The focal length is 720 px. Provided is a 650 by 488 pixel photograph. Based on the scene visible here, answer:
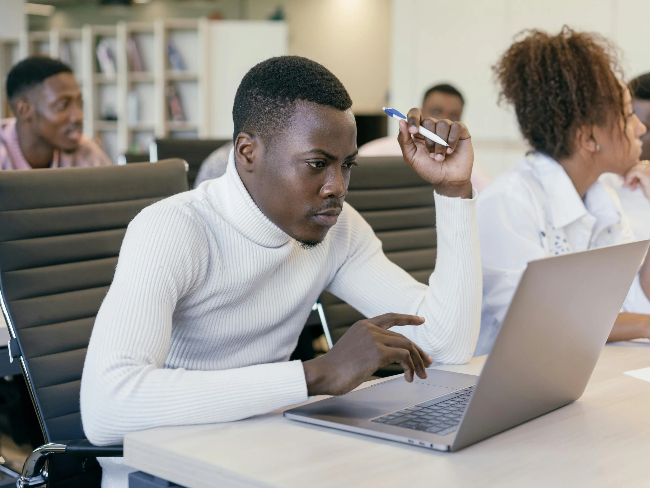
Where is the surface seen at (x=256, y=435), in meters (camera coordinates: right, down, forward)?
(-0.08, 0.22, 0.85)

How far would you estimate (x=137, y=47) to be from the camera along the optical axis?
6593 millimetres

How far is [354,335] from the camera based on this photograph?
0.96m

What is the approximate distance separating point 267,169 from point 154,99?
5.90 metres

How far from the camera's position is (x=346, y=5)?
8.92 meters

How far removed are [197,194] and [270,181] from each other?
0.47 ft

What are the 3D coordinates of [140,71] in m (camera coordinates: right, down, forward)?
(-1.70, -1.58, 6.63)

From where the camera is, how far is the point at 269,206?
1132 millimetres

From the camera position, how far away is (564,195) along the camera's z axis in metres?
1.74

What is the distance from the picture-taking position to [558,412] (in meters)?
0.96

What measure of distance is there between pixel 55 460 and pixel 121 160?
70.8 inches

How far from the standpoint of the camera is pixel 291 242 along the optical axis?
121cm

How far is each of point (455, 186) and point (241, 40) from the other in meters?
5.31

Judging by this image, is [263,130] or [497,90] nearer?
[263,130]

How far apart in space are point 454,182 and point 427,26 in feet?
13.2

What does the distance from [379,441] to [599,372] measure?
0.52 meters

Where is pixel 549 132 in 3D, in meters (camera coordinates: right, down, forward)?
(0.56, -0.28, 1.78)

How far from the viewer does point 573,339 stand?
2.93 ft

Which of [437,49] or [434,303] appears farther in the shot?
[437,49]

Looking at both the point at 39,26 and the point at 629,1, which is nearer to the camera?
the point at 629,1

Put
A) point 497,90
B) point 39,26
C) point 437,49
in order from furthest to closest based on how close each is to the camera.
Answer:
1. point 39,26
2. point 437,49
3. point 497,90

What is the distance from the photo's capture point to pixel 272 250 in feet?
3.85

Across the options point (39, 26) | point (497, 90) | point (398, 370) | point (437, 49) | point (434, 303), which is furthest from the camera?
point (39, 26)
